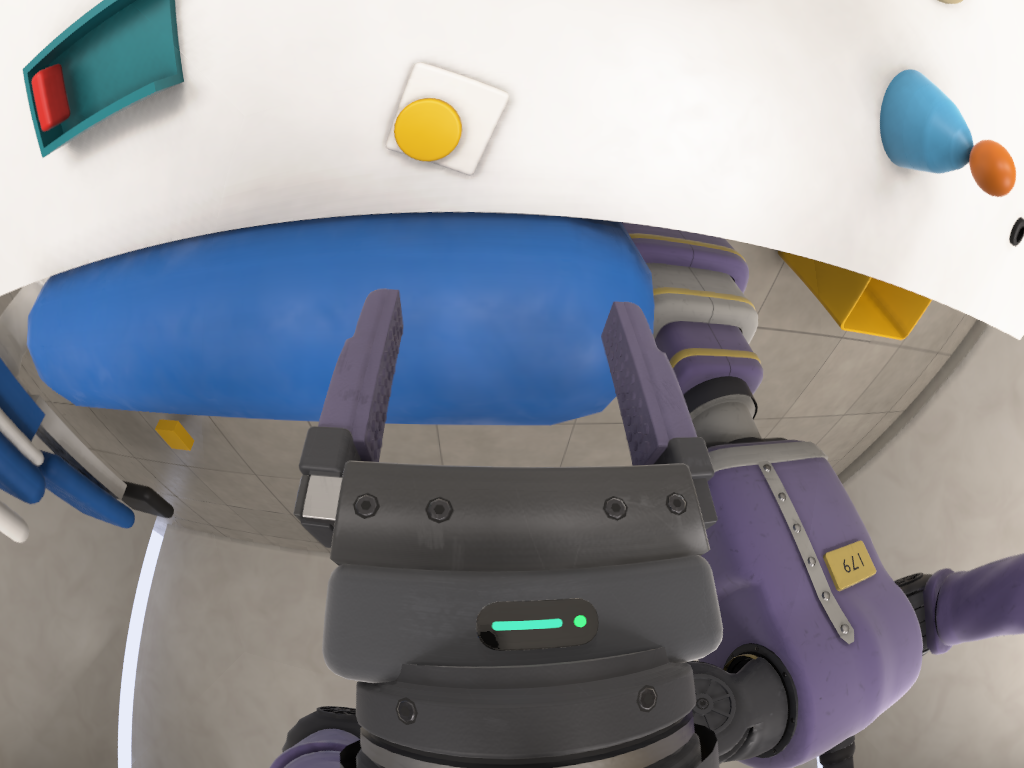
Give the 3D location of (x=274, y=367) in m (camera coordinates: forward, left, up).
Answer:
(0.202, 0.138, 0.010)

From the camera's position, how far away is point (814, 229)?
0.210 metres

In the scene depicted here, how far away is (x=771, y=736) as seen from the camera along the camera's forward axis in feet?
0.520

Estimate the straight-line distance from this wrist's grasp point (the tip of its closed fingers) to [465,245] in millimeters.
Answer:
90

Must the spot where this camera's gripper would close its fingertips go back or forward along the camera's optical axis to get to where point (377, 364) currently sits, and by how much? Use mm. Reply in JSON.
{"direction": "back", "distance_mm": 31}

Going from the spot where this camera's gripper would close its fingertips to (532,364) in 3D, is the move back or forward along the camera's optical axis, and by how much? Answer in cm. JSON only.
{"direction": "forward", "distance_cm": 8.4}

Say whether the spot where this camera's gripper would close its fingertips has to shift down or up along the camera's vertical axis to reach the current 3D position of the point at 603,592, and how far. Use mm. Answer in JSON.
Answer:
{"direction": "down", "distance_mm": 58}

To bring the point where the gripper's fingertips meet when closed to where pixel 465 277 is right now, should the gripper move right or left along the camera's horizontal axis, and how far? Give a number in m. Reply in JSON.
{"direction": "left", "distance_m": 0.022}

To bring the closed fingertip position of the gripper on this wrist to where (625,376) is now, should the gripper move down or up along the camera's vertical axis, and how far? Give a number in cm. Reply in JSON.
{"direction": "down", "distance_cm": 2.1}

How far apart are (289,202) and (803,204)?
1.077ft

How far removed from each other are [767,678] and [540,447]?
1.658 metres

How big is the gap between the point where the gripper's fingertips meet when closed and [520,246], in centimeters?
8.9

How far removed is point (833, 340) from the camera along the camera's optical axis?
137.3 centimetres

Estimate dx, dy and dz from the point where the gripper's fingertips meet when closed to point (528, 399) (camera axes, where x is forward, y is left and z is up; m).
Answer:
(0.098, -0.011, -0.032)

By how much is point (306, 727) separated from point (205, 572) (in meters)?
4.208

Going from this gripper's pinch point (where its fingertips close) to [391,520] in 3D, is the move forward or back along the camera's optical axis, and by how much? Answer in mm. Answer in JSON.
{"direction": "back", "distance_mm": 66}

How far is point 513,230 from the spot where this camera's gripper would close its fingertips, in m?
0.100

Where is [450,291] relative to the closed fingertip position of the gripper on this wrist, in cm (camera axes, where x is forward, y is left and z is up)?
(6.9, 3.0, 2.4)

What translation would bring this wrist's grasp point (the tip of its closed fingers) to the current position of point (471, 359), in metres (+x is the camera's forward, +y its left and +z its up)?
(0.080, 0.020, -0.011)

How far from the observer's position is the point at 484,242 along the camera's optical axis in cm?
20.1
